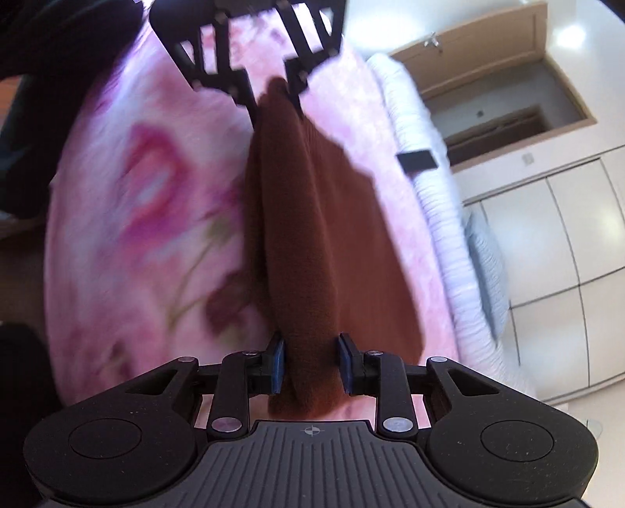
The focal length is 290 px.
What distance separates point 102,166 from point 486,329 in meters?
0.948

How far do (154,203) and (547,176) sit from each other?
2578mm

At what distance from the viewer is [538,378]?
159.7 centimetres

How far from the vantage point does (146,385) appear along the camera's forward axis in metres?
0.070

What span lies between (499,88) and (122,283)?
4.041 meters

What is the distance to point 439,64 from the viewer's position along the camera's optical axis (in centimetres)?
182.2

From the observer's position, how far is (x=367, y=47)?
1.674m

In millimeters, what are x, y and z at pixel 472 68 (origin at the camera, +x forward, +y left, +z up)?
(1870, -1399, 1809)

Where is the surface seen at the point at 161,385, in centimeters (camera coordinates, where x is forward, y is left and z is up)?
(7.4, 4.6, -3.4)

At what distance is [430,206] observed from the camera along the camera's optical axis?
2.733ft

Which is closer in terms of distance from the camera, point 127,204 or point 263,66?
point 127,204

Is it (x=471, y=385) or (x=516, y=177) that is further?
(x=516, y=177)

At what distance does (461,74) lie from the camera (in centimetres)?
194.8

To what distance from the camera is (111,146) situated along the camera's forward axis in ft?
0.504

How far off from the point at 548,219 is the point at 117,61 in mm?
2503

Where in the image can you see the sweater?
[312, 250]

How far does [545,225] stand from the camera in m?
1.715

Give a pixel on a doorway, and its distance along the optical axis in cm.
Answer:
(499, 90), 253.9 cm

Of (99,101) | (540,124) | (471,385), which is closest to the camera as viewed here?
(471,385)
